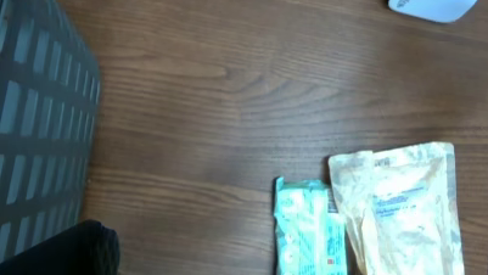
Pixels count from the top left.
### How far is the teal packet beyond where the jaws currently end, along the gripper axis?
Roughly 237 mm.

### What's the distance between the gripper's fingertips and the beige pouch seen at 392,184?
Roughly 344 mm.

### If the end effector should aim straight at the grey basket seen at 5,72, what in-plane move is needed?
Left 138 mm, up 6 mm.

